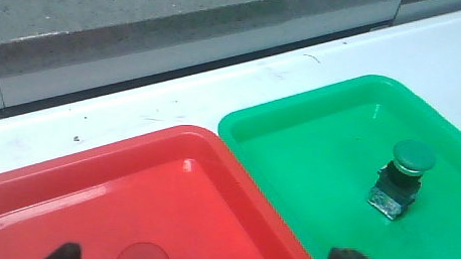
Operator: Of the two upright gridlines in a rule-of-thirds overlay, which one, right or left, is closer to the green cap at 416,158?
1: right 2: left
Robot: 1
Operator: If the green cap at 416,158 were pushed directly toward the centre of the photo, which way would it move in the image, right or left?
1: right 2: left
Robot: 2
